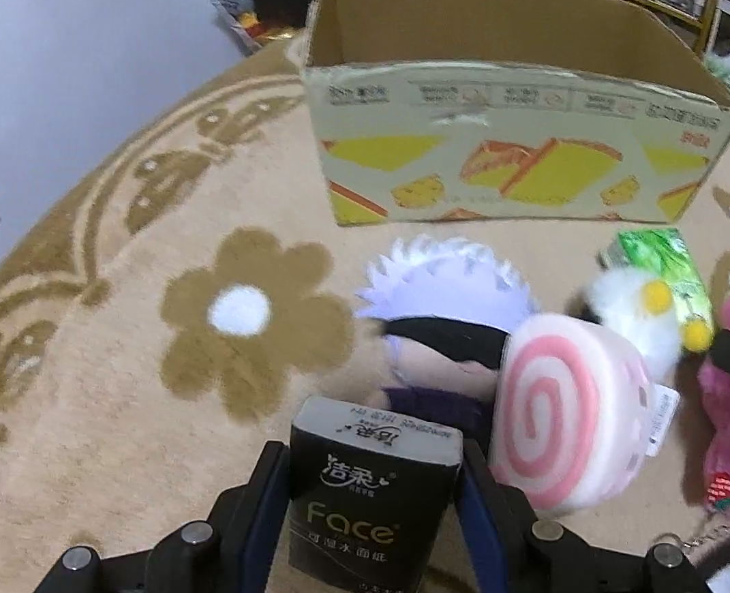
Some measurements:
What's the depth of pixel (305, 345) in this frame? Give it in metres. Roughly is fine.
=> Maybe 0.21 m.
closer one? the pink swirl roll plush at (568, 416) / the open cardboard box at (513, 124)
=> The pink swirl roll plush, I think.
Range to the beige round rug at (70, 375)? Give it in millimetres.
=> Maybe 212 mm.
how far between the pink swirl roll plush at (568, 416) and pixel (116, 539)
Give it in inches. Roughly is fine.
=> Looks like 9 in.
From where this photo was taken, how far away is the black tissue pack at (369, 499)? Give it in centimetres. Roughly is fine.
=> I'd say 10 cm.
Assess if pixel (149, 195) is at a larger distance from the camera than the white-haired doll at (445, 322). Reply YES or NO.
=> YES
